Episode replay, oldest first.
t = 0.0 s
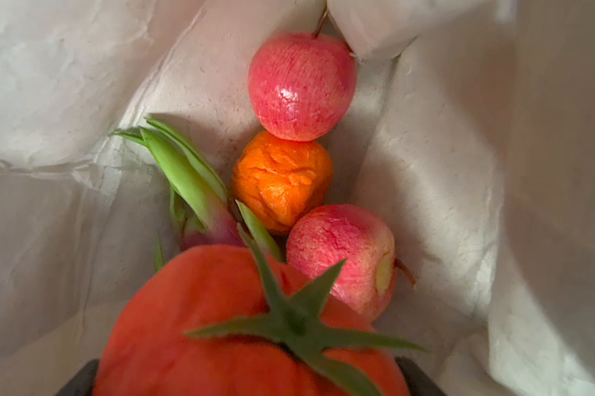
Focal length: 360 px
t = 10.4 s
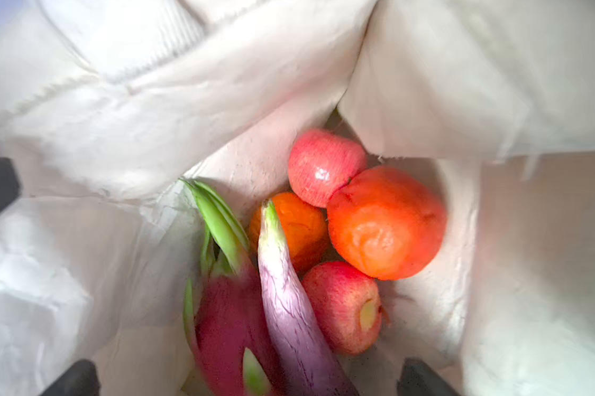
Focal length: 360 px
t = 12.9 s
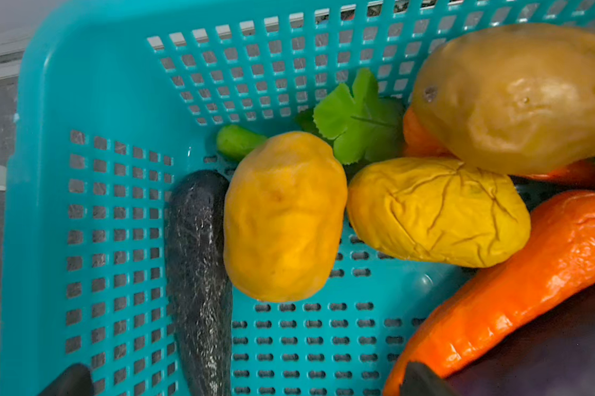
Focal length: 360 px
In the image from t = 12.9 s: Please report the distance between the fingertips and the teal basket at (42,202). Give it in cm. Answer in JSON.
{"result_cm": 10.4}

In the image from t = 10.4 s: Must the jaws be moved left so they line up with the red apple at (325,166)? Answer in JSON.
{"result": false}

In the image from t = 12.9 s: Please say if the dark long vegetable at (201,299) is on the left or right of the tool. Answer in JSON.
{"result": "left"}

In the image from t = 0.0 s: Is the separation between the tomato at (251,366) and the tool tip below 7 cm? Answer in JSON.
{"result": true}

